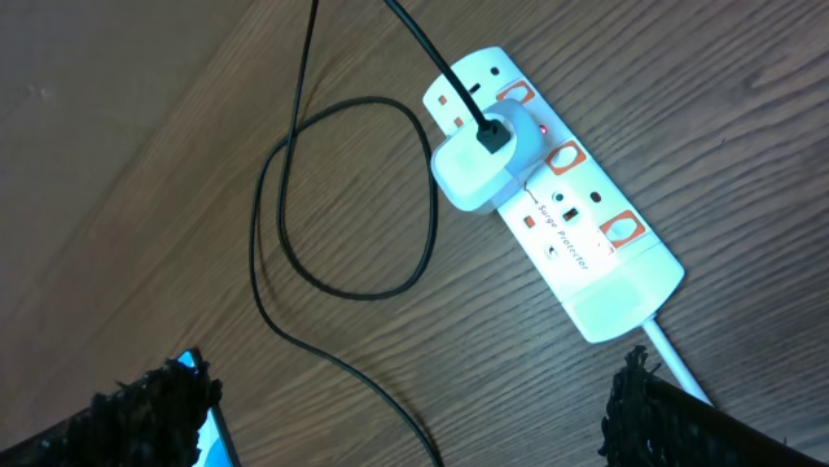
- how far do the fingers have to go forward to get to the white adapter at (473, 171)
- 17.0 centimeters
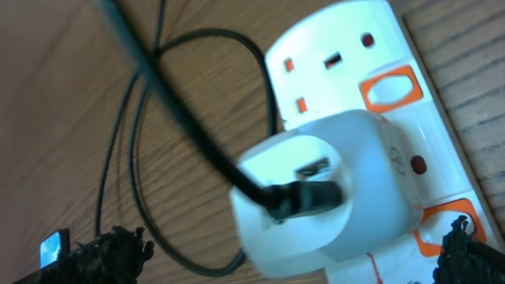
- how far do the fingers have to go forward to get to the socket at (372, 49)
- 5.9 centimeters
